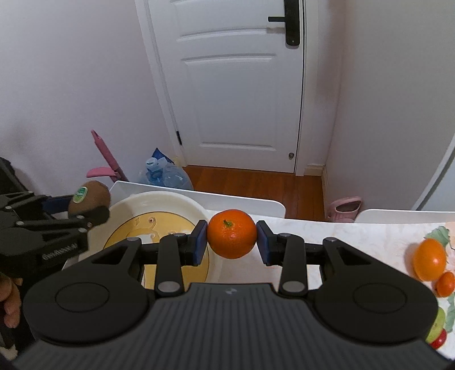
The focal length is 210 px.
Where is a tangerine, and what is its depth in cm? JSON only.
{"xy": [232, 234], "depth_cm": 12.4}
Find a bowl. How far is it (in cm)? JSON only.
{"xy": [159, 201], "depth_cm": 30.5}
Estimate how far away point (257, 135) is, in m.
1.254
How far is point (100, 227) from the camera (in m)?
0.270
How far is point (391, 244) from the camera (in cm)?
23.1
